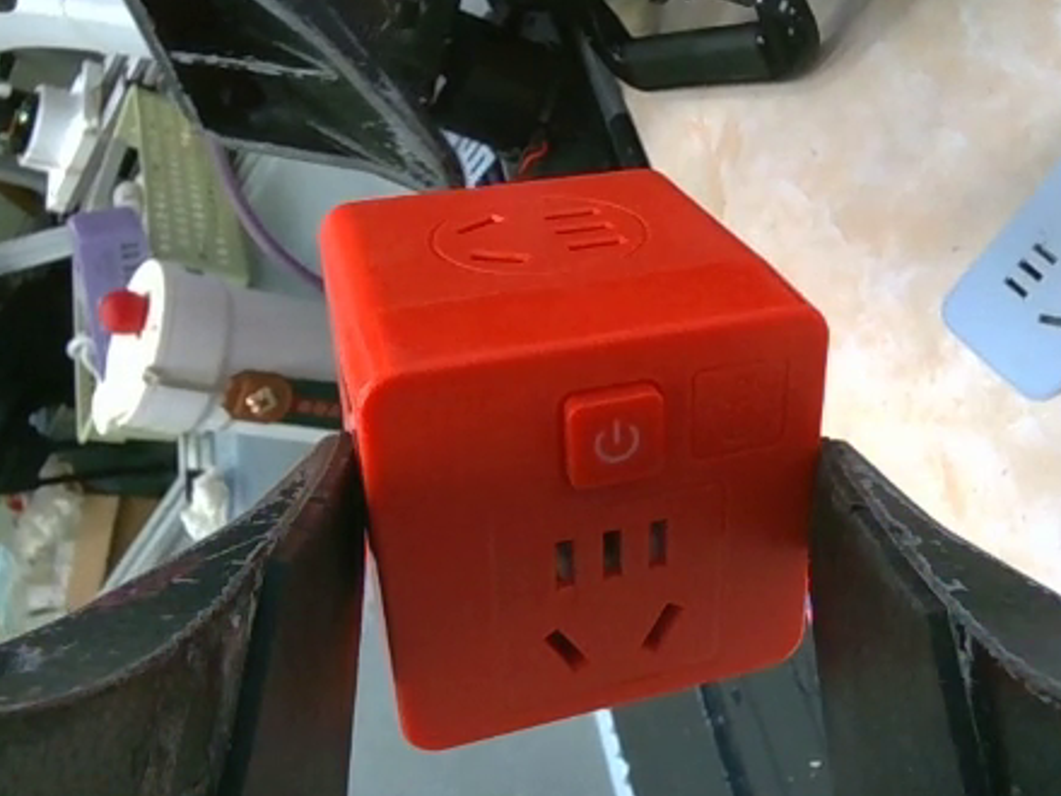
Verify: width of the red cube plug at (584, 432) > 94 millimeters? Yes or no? No
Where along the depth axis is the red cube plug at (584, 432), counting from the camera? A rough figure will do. Approx. 122 millimeters
